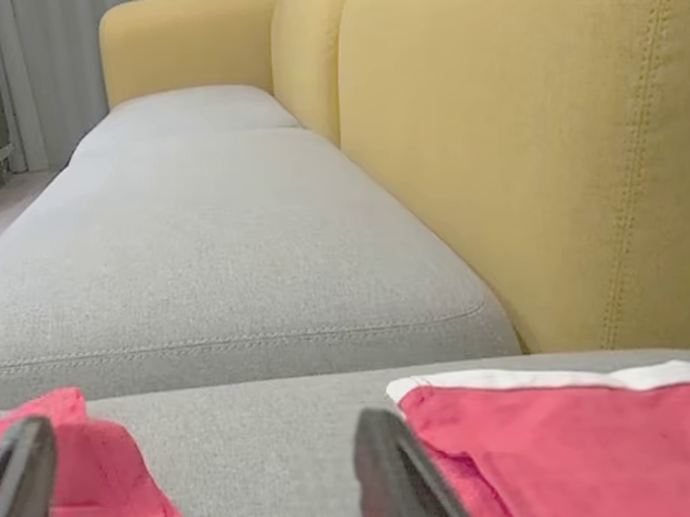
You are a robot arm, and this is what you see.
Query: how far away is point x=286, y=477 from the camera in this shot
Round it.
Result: 33 cm.
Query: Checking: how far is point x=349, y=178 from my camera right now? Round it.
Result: 107 cm.
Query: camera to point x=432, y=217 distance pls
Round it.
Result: 95 cm.
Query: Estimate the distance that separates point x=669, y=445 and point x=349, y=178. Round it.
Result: 79 cm.
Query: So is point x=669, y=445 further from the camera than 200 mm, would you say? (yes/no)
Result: Yes.
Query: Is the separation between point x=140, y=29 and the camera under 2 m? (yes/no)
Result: No.
